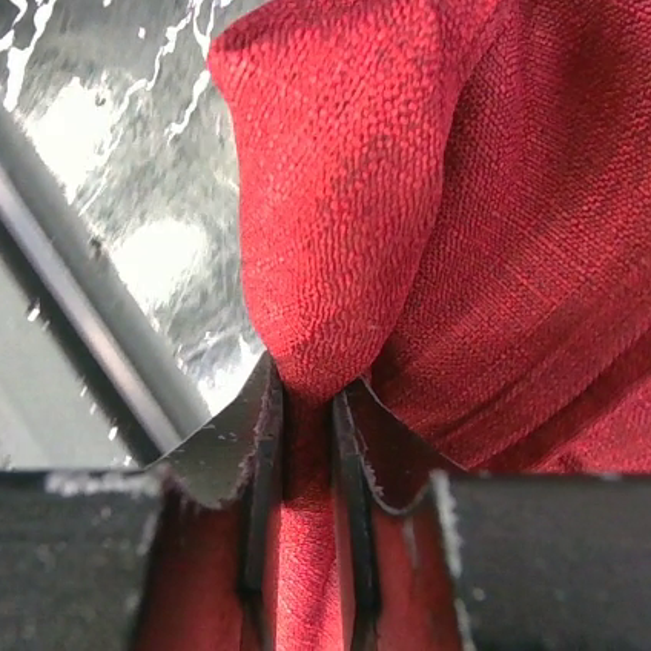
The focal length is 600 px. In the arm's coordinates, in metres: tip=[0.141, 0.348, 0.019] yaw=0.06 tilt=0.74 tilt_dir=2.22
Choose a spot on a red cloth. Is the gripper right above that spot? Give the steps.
Red cloth: pixel (519, 140)
Where the gripper would land: (322, 357)
Offset right in the picture ~ 0.046 m
Offset up in the picture ~ 0.055 m
Picture right, in the arm's axes = (cos(yaw), sin(yaw)) = (cos(0.06), sin(0.06)) = (0.998, 0.060)
Picture up, in the arm's axes = (-sin(yaw), cos(yaw)) = (-0.060, 0.998)
Move = offset right * picture right + offset up * picture up = 0.046 * (0.998, 0.060) + 0.055 * (-0.060, 0.998) = (0.043, 0.058) m
New position = tip + move = (0.141, 0.348) + (0.043, 0.058) = (0.184, 0.406) m
Length of the move = sqrt(0.043**2 + 0.058**2) = 0.072 m
Lined up (within 0.02 m)? 0.072 >= 0.02, so no
